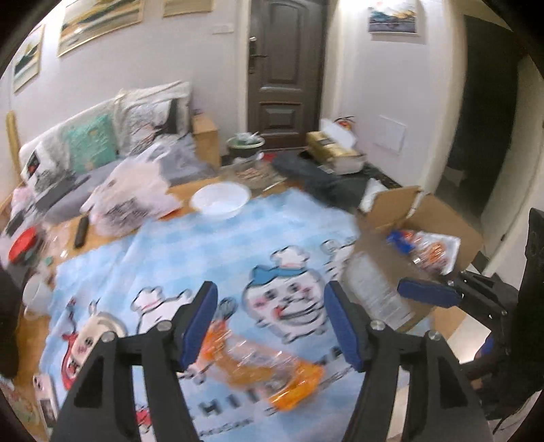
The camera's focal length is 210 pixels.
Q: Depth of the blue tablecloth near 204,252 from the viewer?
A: 15.9 inches
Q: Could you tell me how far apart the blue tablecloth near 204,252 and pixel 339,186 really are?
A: 13.2 inches
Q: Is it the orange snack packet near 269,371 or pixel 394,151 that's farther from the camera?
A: Pixel 394,151
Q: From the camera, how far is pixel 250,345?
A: 10.5 inches
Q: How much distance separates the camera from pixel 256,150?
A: 55.7 inches
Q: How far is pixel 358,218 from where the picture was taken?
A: 9.0 inches
